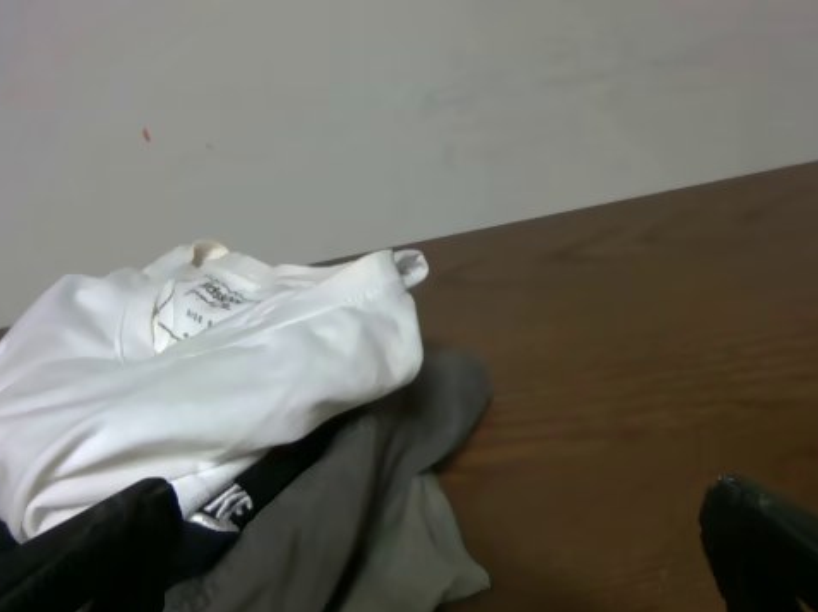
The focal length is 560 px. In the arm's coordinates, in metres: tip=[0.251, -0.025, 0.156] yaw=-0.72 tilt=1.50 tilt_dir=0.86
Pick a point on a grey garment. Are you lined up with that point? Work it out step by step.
Grey garment: at (422, 573)
Going straight down, the gripper lands: below the image
Offset right in the image ≈ -0.028 m
Offset up in the image ≈ 0.088 m
Image right, in the arm's axes = (cos(yaw), sin(yaw)) = (cos(-0.72), sin(-0.72)) = (0.752, -0.659)
Image up, in the arm's axes = (-sin(yaw), cos(yaw)) = (0.659, 0.752)
Move = offset right × image right + offset up × image up = -0.028 × (0.752, -0.659) + 0.088 × (0.659, 0.752) = (0.037, 0.085) m
Goal = tip + move = (0.251, -0.025) + (0.037, 0.085) = (0.288, 0.060) m
Distance to move = √(0.037² + 0.085²) = 0.093 m
Lined up (within 0.02 m)? 0.093 ≥ 0.02, so no
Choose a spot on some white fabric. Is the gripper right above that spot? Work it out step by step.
White fabric: at (170, 367)
Going straight down, the gripper lands: below the image
Offset right in the image ≈ -0.121 m
Offset up in the image ≈ 0.125 m
Image right, in the arm's axes = (cos(yaw), sin(yaw)) = (cos(-0.72), sin(-0.72)) = (0.752, -0.659)
Image up, in the arm's axes = (-sin(yaw), cos(yaw)) = (0.659, 0.752)
Move = offset right × image right + offset up × image up = -0.121 × (0.752, -0.659) + 0.125 × (0.659, 0.752) = (-0.009, 0.174) m
Goal = tip + move = (0.251, -0.025) + (-0.009, 0.174) = (0.242, 0.149) m
Distance to move = √((-0.009)² + 0.174²) = 0.174 m
Lined up (within 0.02 m)? 0.174 ≥ 0.02, so no
